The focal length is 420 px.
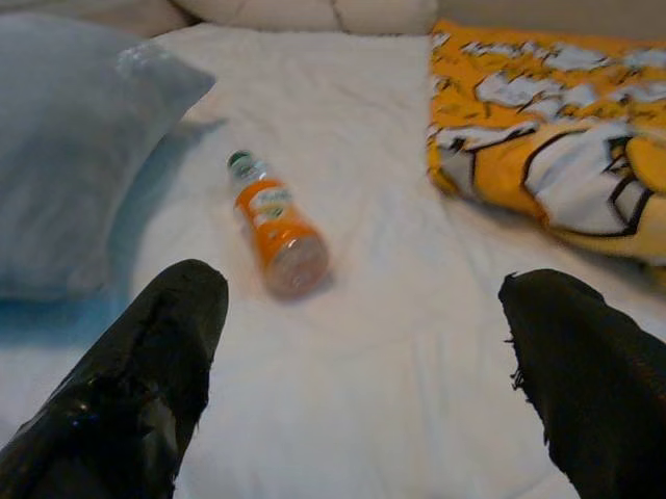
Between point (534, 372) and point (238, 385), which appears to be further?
point (238, 385)

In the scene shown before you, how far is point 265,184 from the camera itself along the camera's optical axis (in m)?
0.39

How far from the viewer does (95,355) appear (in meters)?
0.06

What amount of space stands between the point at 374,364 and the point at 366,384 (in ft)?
0.05

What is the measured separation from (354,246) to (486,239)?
0.415ft

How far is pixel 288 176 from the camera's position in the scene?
501 mm

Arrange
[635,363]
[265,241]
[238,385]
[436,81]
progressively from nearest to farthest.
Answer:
[635,363] < [238,385] < [265,241] < [436,81]

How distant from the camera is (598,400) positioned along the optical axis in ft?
0.22

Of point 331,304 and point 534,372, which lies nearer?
point 534,372

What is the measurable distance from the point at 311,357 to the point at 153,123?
307 millimetres

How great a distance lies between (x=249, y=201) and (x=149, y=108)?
0.17 metres

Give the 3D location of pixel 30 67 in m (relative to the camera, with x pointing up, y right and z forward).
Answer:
(0.150, -0.254, 0.352)

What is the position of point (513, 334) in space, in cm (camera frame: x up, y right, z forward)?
(-2.1, 4.3, 10.1)

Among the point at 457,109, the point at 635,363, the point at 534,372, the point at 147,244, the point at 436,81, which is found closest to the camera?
the point at 635,363

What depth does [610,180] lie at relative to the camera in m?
0.34

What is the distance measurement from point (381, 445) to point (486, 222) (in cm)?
25.2

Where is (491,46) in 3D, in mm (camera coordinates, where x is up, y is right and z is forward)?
(454, 358, 954)

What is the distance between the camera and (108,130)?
1.177 ft

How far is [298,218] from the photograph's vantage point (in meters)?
0.35

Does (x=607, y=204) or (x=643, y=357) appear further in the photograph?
(x=607, y=204)

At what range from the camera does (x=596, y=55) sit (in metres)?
0.90

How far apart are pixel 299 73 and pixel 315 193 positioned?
0.46 meters

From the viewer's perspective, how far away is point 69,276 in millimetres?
274
